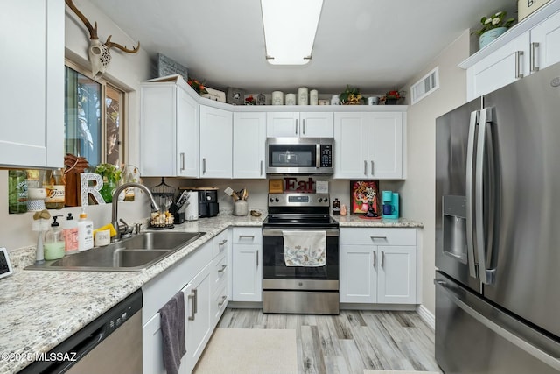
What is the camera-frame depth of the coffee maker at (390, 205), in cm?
295.3
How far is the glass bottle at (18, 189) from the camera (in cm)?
121.3
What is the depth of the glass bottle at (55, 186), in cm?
137.4
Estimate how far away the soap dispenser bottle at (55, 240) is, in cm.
128.8
